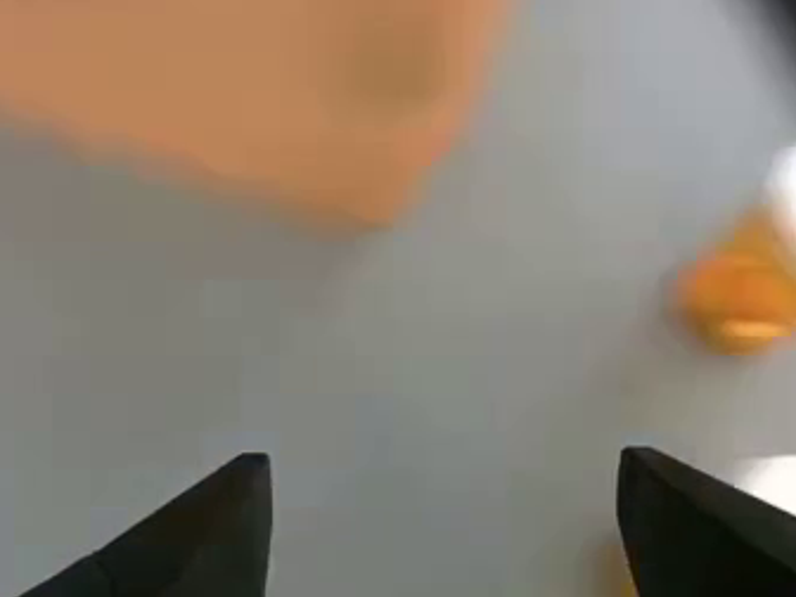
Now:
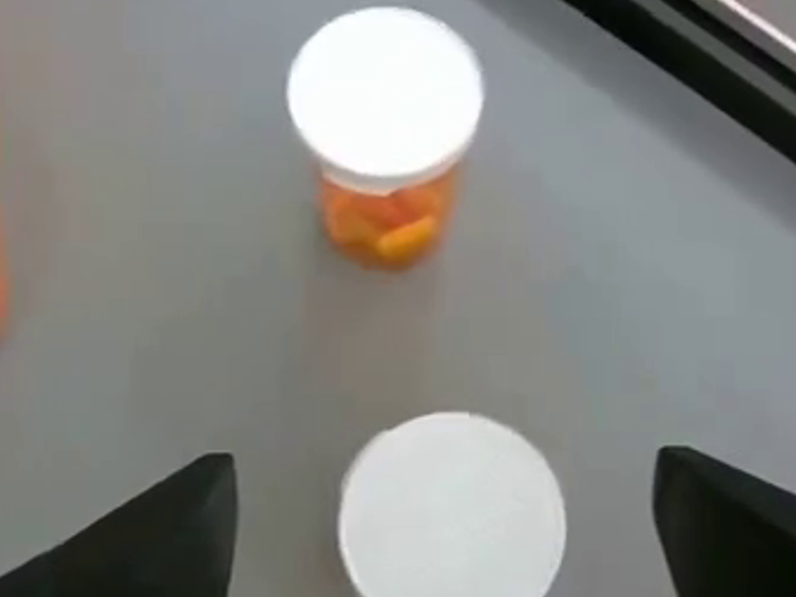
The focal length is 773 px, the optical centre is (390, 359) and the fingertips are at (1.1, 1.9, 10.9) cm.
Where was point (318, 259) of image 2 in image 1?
[643, 327]
